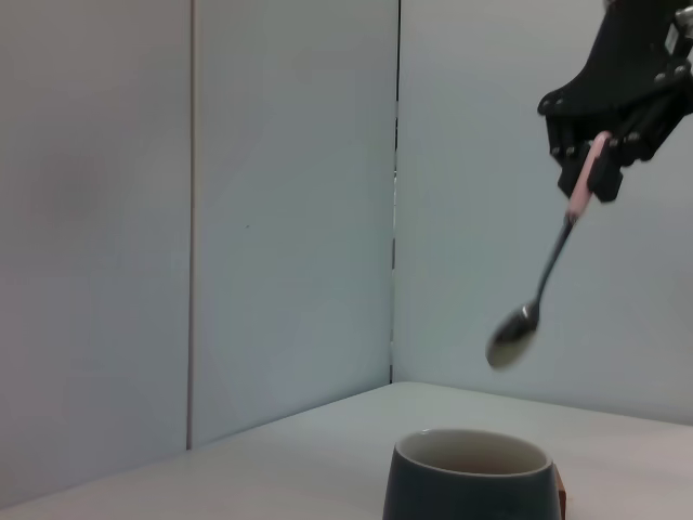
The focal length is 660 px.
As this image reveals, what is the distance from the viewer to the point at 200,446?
0.63 metres

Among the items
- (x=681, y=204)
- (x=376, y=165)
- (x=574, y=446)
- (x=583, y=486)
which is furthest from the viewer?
(x=376, y=165)

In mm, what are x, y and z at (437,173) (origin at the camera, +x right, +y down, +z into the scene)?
(138, -125, 925)

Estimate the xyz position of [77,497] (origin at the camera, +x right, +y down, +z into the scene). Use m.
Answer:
(-0.195, 0.175, 0.497)

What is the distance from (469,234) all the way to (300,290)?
0.27 meters

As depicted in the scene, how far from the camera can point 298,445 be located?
63.7 centimetres

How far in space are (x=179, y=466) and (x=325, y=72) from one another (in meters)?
0.48

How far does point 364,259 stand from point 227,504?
1.478 ft

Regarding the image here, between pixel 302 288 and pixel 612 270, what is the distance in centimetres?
37.5

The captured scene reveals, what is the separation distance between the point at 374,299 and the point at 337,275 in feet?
0.33

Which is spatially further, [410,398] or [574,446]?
[410,398]

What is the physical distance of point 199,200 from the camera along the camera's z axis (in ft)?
2.03

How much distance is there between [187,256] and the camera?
60.5cm

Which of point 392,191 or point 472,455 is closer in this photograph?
point 472,455

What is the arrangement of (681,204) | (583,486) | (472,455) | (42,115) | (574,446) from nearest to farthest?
(472,455), (42,115), (583,486), (574,446), (681,204)

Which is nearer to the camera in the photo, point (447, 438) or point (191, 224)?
point (447, 438)

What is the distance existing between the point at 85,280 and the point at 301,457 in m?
0.25

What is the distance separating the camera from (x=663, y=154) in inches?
30.42

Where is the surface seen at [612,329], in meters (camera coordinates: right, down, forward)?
(0.330, 0.081, 0.805)

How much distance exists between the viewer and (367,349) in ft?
2.94

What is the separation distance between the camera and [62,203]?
496 millimetres

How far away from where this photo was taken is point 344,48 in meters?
0.83

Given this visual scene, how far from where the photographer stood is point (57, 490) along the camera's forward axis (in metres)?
0.50
